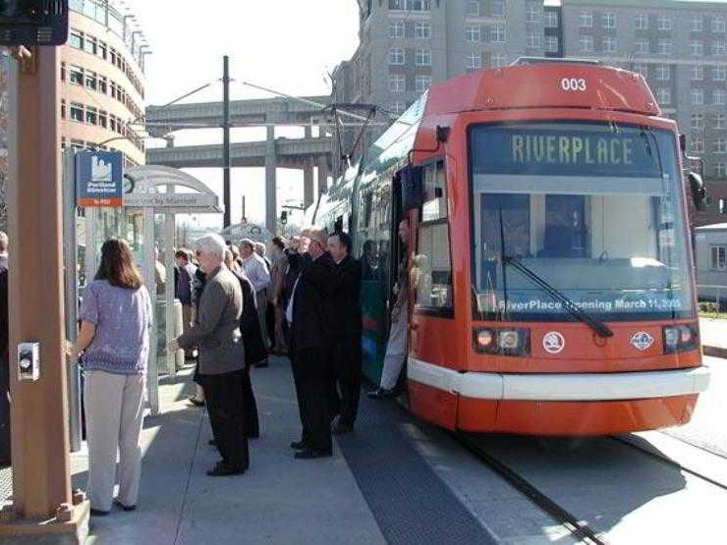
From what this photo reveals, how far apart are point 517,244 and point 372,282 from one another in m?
3.20

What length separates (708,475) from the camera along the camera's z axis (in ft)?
22.0

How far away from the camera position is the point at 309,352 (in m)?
7.28

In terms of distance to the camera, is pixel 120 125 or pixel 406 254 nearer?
pixel 406 254

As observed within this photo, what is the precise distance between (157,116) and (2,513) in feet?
235

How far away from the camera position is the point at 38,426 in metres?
4.66

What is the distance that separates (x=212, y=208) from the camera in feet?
31.5

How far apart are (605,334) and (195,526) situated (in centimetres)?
320

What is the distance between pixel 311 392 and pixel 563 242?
91.8 inches

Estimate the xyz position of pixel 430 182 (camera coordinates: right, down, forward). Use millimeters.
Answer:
(548, -736, 7287)

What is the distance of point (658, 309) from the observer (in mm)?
6757

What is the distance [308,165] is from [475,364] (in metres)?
68.6

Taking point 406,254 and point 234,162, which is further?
point 234,162

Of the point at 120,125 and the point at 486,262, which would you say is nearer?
the point at 486,262

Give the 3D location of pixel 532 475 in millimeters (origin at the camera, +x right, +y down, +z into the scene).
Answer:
(1278, 1533, 6750)

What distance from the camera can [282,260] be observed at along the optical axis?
1236cm

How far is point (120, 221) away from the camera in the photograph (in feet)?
30.0

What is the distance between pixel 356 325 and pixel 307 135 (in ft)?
197

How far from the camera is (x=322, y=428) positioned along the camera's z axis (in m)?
7.26

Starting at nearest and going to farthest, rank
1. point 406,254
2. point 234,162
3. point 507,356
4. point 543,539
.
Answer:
point 543,539 < point 507,356 < point 406,254 < point 234,162

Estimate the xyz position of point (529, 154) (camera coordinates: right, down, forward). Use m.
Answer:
(1.27, -0.91, 6.89)

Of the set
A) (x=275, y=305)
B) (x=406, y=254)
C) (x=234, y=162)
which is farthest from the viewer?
(x=234, y=162)

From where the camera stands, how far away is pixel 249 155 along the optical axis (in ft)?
234
